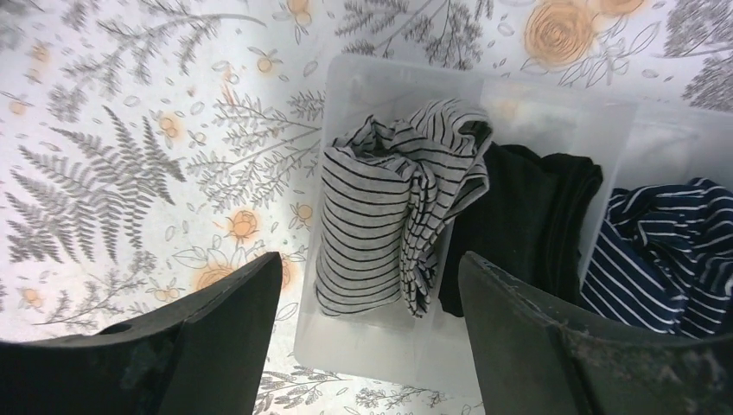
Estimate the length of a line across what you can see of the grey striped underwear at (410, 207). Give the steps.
Real size ≈ 6.7 cm
Edge pixels: (323, 204), (461, 210)
Apparent size = sqrt((461 - 323)^2 + (210 - 204)^2) = 138 px
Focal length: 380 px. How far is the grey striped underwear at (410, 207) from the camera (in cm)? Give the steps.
Distance = focal length * real size / apparent size = 380 * 6.7 / 138 = 18.4 cm
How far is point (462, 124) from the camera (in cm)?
15.3
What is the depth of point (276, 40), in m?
0.230
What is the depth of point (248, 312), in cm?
11.1
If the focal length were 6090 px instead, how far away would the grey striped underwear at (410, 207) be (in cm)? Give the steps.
Distance = focal length * real size / apparent size = 6090 * 6.7 / 138 = 295.7 cm
